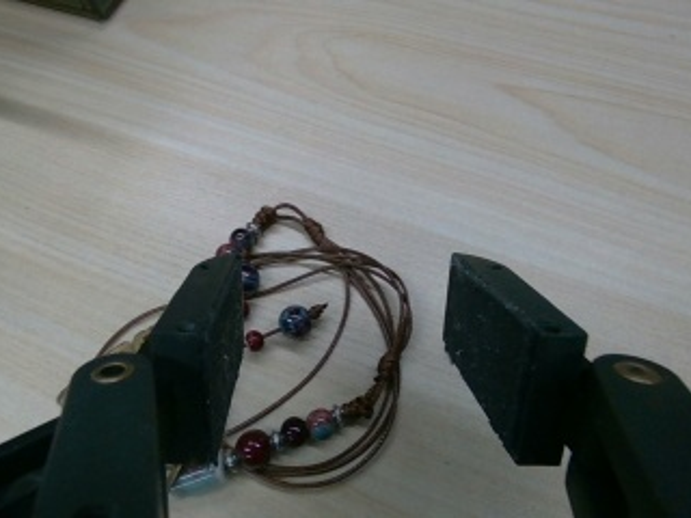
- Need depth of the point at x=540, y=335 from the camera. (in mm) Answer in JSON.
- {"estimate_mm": 68}
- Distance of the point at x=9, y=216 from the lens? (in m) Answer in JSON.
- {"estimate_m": 0.158}
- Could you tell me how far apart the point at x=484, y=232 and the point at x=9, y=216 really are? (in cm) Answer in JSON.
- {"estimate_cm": 16.6}
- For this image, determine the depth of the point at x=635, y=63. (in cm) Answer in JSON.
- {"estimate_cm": 19.1}
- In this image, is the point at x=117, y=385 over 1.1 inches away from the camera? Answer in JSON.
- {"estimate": true}
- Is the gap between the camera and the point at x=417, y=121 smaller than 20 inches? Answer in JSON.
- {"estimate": true}
